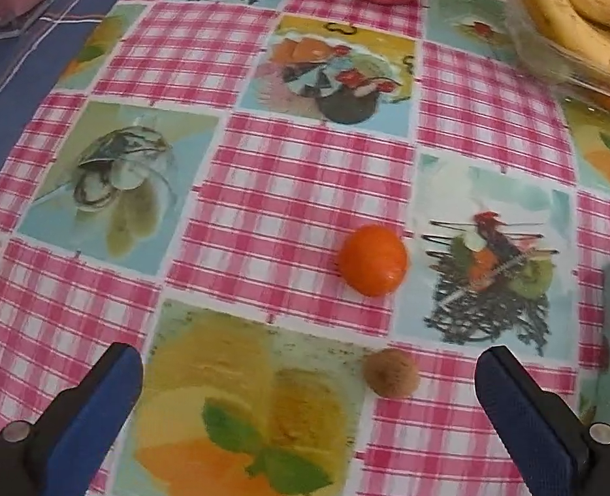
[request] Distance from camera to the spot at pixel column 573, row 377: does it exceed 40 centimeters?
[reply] no
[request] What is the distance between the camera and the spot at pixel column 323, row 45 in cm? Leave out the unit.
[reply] 27.6
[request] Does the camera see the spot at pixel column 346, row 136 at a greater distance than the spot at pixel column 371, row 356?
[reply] yes
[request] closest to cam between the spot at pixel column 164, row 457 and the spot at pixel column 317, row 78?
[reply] spot at pixel column 164, row 457
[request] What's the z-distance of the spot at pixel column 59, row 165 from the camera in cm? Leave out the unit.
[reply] 23.6
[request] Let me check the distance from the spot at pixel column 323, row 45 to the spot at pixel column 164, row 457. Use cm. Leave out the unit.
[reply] 29.0
